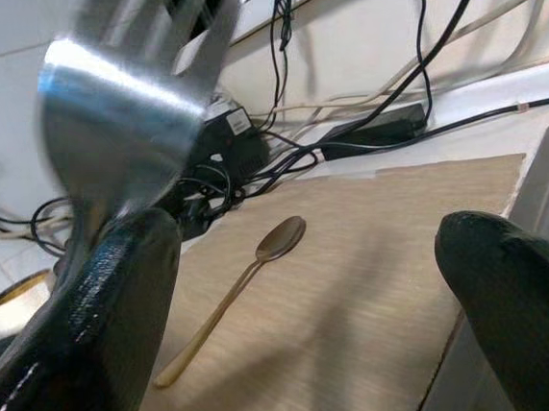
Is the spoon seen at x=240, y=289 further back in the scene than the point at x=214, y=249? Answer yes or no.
no
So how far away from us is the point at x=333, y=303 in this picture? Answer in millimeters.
249 millimeters
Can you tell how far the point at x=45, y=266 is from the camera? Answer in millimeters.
652 millimeters
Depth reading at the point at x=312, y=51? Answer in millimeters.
527 millimeters
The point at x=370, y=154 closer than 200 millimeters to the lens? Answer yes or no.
no
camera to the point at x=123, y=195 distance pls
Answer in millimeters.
79 millimeters
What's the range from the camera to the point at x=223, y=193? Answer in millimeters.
542 millimeters
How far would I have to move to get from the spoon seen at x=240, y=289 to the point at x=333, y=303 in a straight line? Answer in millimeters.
97 millimeters
